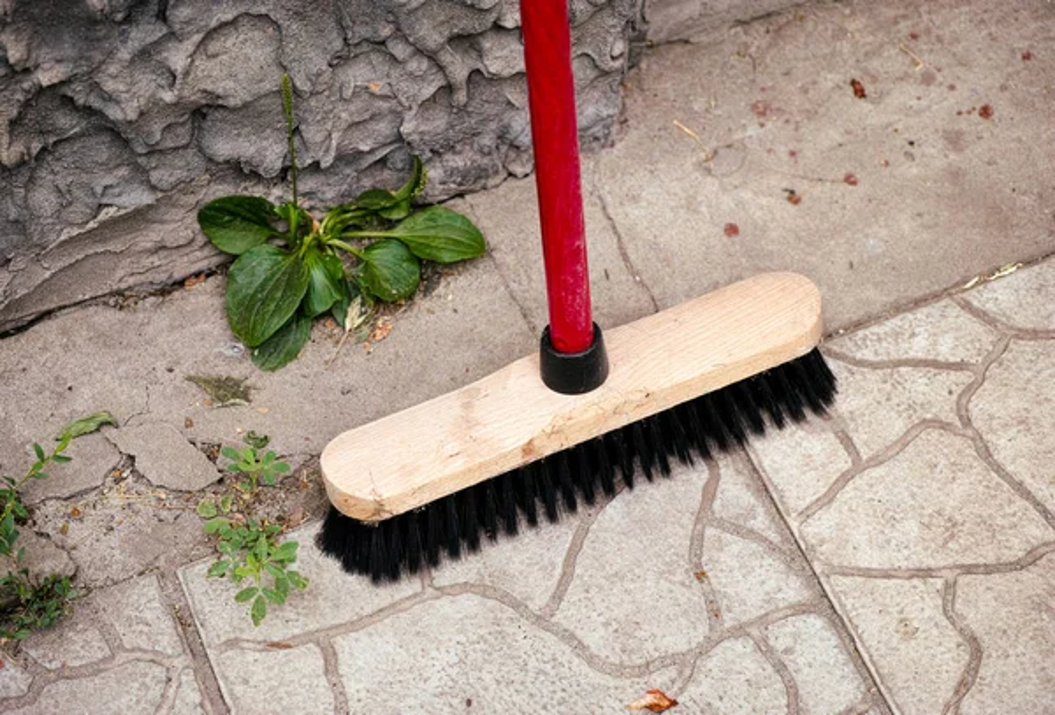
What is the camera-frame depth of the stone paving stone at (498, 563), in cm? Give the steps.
Edges: (431, 579), (579, 523)
Physical size parallel to the image plane ≈ 25.2 cm
Size in the image = √((579 - 431)² + (579 - 523)²) = 158 px
Focal length ≈ 1350 px
Depth = focal length × physical size / size in the image = 1350 × 25.2 / 158 = 215.3 cm
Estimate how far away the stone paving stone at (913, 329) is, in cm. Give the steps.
Edges: (830, 342), (993, 347)
Physical size parallel to the image plane ≈ 28.8 cm
Size in the image = √((993 - 830)² + (347 - 342)²) = 163 px
Depth = focal length × physical size / size in the image = 1350 × 28.8 / 163 = 238.5 cm
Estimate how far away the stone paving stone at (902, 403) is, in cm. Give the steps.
Edges: (837, 378), (973, 378)
Physical size parallel to the image plane ≈ 23.2 cm
Size in the image = 973 - 837 = 136 px
Depth = focal length × physical size / size in the image = 1350 × 23.2 / 136 = 230.3 cm
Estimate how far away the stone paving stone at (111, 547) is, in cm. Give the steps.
Edges: (38, 529), (196, 517)
Physical size parallel to the image plane ≈ 25.8 cm
Size in the image = √((196 - 38)² + (529 - 517)²) = 158 px
Depth = focal length × physical size / size in the image = 1350 × 25.8 / 158 = 220.4 cm
